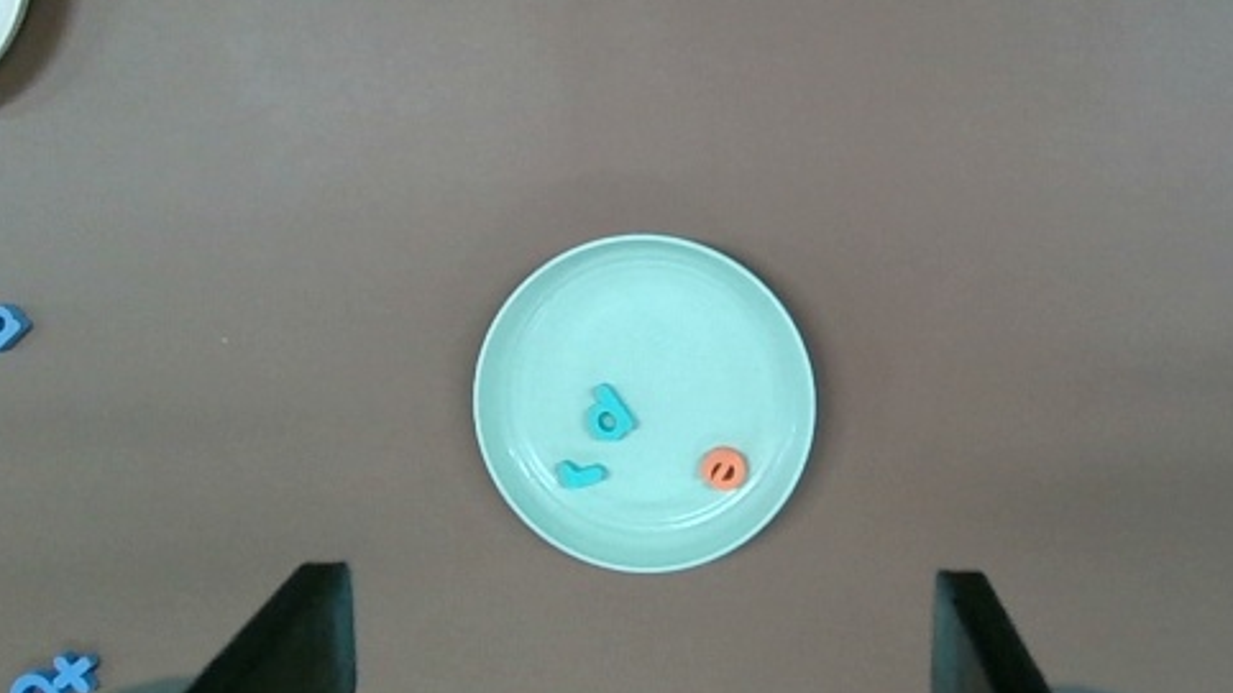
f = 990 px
Operator: Check whether the green plate measures more than 10 centimeters from side to side. Yes or no?
Robot: yes
